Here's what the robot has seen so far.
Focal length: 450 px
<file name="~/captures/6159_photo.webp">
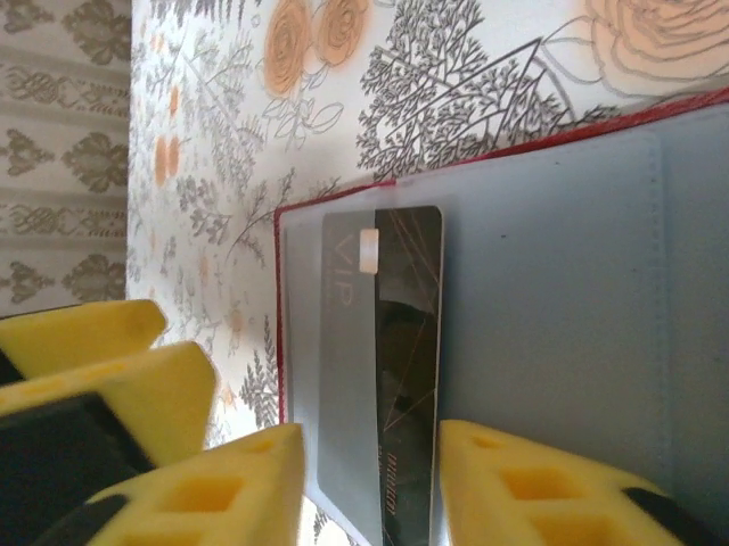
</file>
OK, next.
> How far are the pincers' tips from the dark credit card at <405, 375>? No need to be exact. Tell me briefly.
Something like 2 cm.
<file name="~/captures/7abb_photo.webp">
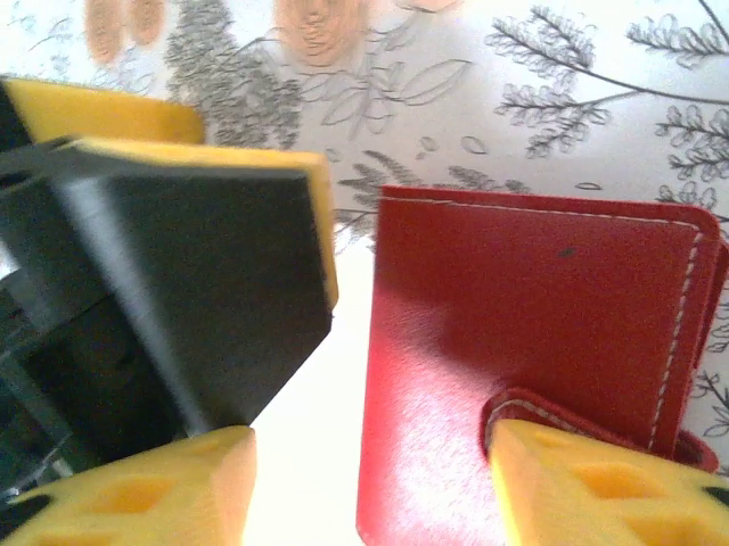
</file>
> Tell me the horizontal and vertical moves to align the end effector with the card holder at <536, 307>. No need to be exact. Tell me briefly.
Jog 3 cm right and 3 cm up.
